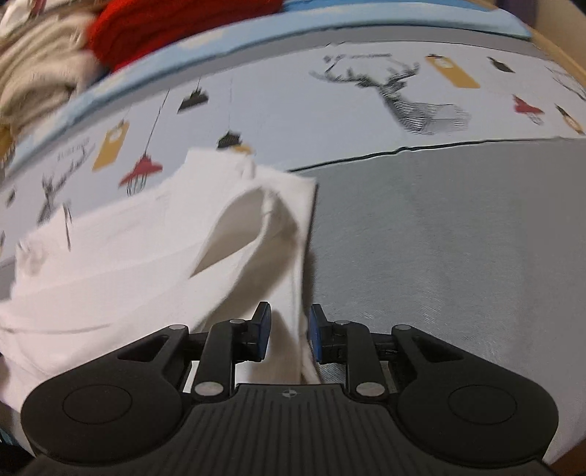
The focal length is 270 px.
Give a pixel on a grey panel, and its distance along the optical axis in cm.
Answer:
(439, 238), 21.6 cm

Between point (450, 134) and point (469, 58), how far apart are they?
303mm

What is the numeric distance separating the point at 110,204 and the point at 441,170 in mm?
405

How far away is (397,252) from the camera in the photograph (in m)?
0.217

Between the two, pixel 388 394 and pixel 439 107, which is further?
pixel 439 107

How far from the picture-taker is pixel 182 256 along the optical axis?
0.799 ft

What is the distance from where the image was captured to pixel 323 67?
1.233ft

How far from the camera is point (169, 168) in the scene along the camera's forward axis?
0.320 metres

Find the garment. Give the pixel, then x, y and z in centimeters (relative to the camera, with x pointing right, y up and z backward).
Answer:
(146, 248), at (-15.3, -0.2, -26.0)

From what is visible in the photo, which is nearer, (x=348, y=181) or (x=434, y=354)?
(x=434, y=354)

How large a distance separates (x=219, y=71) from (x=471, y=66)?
48.1 centimetres

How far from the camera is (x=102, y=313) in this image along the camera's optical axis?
229 millimetres

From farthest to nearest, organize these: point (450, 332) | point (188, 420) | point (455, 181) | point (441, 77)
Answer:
1. point (441, 77)
2. point (455, 181)
3. point (450, 332)
4. point (188, 420)

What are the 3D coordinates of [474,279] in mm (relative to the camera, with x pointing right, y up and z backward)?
(154, -28, -193)

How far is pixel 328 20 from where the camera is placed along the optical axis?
464mm

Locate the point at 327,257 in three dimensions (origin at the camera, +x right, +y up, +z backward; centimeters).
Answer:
(3.0, -0.9, -22.7)

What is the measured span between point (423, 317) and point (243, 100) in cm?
36.7

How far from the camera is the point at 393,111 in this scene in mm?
299

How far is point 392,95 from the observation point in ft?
1.037
